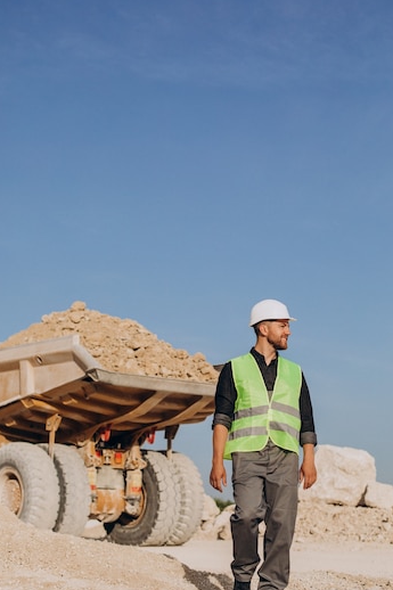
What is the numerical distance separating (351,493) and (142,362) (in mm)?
6875

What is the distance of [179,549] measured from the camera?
11.1m

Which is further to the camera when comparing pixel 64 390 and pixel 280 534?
pixel 64 390

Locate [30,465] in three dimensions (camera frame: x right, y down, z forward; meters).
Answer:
(-1.82, 1.87, 10.06)

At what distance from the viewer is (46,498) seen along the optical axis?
9.94 meters

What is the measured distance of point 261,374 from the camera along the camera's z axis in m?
5.72

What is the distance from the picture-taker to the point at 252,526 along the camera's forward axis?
559 cm

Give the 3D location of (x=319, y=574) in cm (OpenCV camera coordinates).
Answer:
(104, 235, 774)

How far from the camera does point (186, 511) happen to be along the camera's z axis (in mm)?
11418

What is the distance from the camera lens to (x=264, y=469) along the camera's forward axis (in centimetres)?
564

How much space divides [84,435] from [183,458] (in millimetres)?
1639

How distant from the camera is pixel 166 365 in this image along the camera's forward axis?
35.1 feet

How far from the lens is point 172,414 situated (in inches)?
437

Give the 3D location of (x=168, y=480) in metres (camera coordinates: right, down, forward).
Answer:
(-0.35, 2.29, 11.38)

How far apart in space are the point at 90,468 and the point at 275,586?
5.45 metres

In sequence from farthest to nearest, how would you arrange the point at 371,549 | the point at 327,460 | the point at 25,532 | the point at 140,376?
1. the point at 327,460
2. the point at 371,549
3. the point at 140,376
4. the point at 25,532

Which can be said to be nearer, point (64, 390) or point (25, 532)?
point (25, 532)

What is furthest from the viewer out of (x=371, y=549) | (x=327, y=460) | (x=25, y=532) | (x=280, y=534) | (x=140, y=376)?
(x=327, y=460)

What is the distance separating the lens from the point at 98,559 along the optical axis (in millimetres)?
6696

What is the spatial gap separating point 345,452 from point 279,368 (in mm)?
11118

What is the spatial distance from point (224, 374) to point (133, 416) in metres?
4.93

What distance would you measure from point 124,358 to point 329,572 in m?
3.46

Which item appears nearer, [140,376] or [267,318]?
[267,318]
